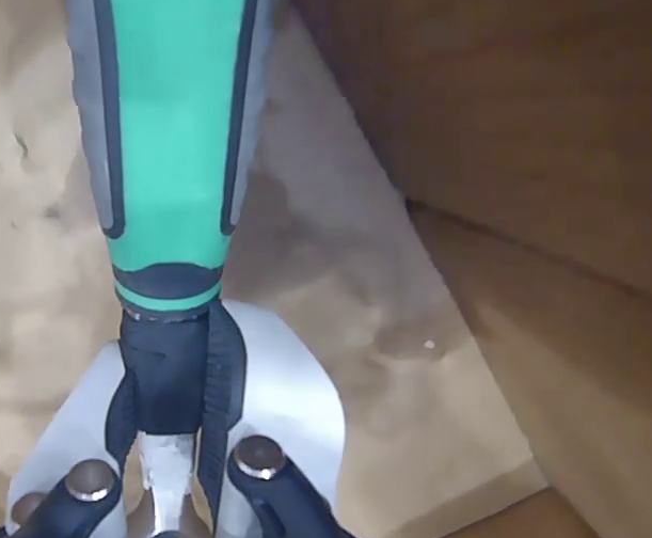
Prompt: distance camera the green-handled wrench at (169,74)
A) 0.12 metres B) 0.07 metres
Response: B

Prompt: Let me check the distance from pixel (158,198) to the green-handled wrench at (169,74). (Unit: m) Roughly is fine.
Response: 0.02 metres

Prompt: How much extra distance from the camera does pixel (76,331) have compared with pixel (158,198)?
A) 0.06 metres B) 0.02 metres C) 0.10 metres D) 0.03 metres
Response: C

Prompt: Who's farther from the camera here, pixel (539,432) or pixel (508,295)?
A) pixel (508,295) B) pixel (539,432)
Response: B

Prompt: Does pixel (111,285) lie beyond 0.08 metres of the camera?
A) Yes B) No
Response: A

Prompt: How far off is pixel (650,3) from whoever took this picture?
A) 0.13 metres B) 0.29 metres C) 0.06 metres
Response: C

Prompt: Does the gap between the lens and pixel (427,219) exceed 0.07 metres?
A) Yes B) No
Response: A

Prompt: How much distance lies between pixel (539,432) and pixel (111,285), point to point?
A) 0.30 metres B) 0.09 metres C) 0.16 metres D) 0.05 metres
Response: C

